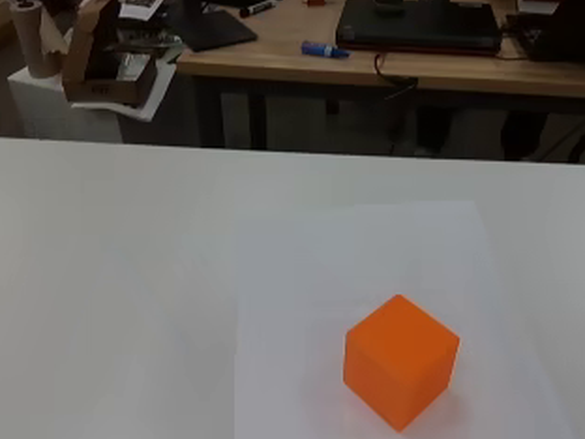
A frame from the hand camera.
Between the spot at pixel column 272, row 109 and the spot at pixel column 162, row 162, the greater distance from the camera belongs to the spot at pixel column 272, row 109.
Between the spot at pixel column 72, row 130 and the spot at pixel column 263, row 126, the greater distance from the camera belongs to the spot at pixel column 263, row 126.
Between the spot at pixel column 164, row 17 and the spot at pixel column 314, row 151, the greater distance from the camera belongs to the spot at pixel column 314, row 151.
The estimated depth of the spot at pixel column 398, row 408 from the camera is 0.33 m.
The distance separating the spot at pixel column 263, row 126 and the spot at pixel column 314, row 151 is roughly 0.43 m.
